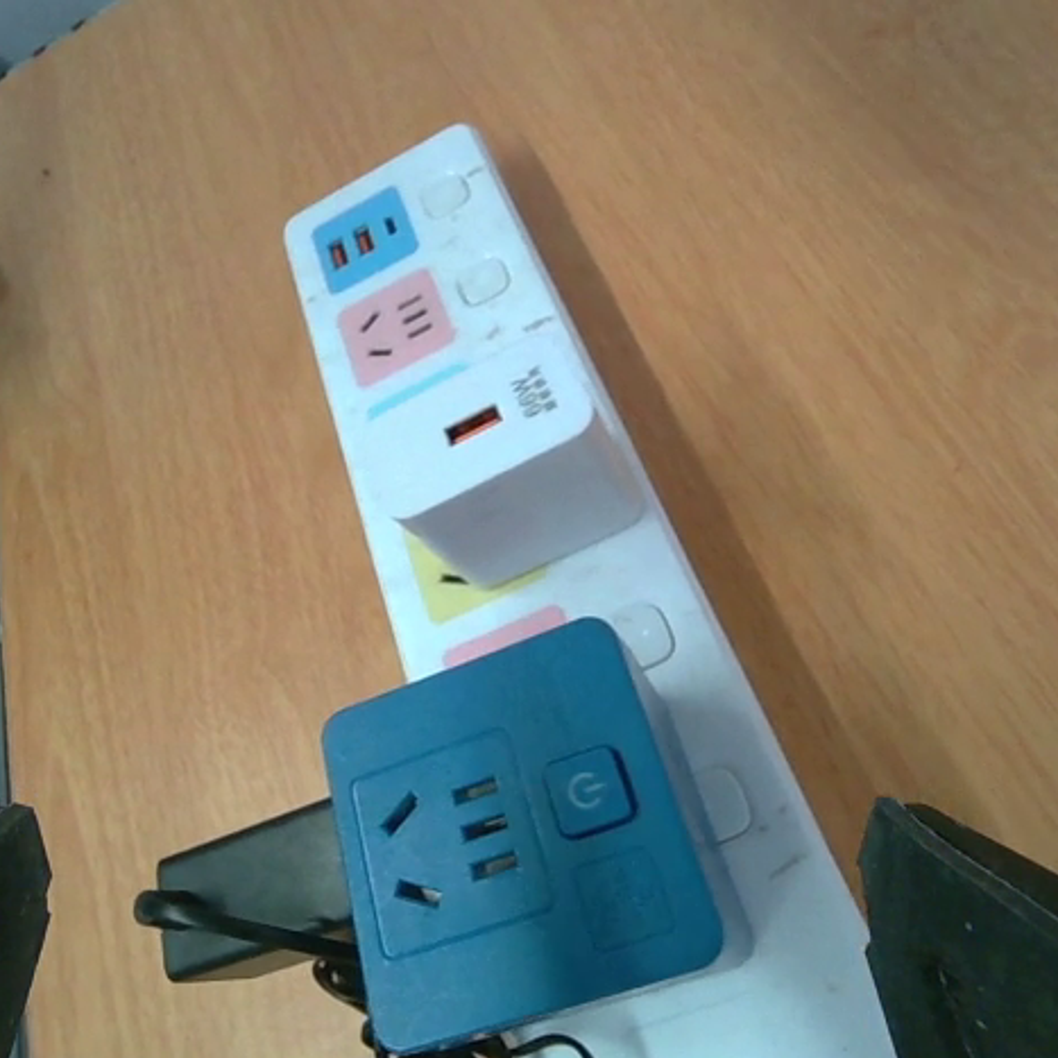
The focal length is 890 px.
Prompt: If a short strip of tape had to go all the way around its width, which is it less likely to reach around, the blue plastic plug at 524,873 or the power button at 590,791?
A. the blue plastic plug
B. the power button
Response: A.

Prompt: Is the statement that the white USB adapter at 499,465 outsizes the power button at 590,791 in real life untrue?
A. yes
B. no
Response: B.

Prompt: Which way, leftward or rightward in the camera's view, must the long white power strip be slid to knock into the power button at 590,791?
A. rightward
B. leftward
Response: A.

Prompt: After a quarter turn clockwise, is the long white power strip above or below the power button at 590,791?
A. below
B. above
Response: B.

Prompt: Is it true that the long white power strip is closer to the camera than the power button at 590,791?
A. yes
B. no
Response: B.

